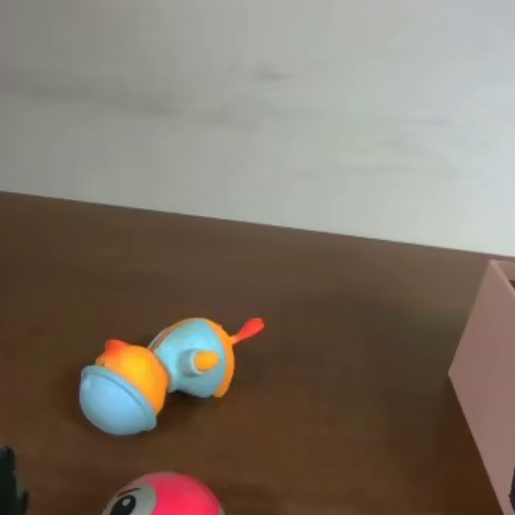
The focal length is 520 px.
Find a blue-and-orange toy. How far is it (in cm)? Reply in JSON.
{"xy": [185, 364], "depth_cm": 32.9}
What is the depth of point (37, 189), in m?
0.631
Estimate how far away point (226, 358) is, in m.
0.344
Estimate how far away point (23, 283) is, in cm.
45.9
